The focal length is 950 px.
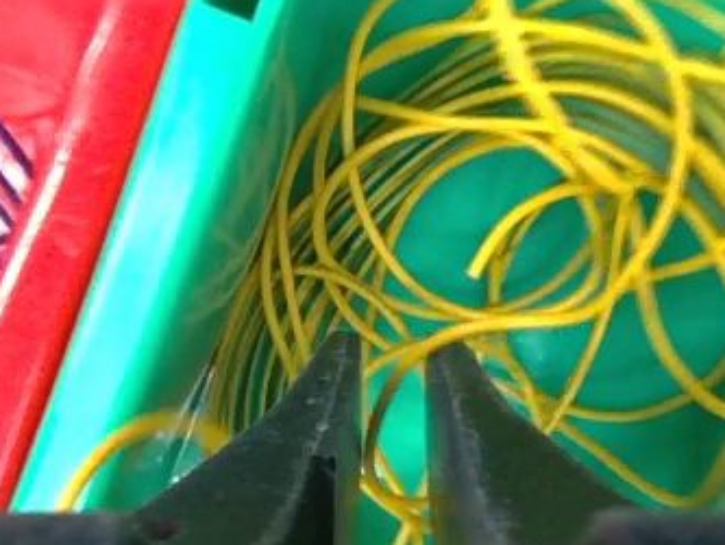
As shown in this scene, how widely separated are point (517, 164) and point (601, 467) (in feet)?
0.216

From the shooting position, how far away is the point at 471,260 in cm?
18.5

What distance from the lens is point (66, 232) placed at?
0.114 m

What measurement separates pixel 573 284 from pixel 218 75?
10.0 centimetres

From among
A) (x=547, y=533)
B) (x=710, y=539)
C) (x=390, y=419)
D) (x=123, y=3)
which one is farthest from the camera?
(x=390, y=419)

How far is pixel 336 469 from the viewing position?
11.6cm

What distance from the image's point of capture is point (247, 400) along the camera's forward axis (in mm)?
186

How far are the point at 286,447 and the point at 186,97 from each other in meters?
0.041

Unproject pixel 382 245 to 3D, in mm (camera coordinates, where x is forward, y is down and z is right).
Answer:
(163, -5, 4)

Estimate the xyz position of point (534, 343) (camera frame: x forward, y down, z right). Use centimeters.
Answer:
(18.8, 1.4, 3.5)

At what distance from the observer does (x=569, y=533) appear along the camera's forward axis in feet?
0.244

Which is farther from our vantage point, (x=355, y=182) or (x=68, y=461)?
(x=355, y=182)

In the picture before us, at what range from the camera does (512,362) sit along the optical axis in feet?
0.614

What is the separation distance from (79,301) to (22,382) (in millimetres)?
12

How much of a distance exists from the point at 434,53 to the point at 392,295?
0.162 ft

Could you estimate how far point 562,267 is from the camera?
18.6 cm

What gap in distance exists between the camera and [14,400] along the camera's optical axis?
0.390ft

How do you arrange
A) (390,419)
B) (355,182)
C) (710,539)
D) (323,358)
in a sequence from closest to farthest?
(710,539) < (323,358) < (355,182) < (390,419)

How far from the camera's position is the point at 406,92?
17.0cm

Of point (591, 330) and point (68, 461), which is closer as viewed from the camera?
point (68, 461)

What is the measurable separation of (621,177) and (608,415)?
5.5 cm

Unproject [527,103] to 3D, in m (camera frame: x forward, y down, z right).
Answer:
(0.161, -0.029, 0.029)
